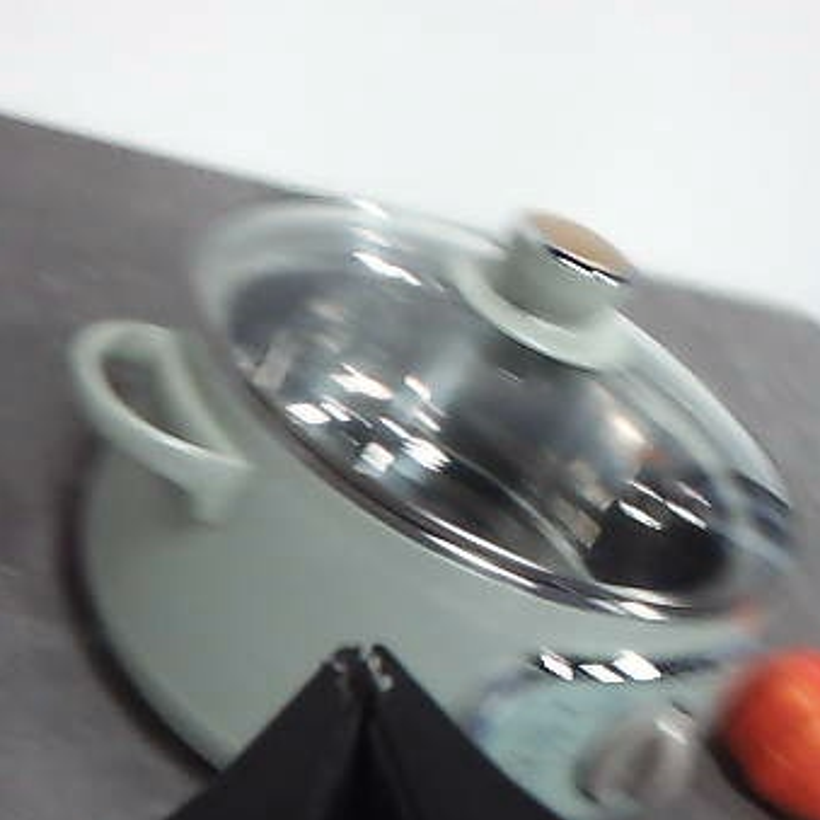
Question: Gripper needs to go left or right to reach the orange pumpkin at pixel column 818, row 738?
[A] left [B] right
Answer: B

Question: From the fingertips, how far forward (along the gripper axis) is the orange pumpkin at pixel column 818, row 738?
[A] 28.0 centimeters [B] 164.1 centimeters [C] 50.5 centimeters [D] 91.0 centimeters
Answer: A

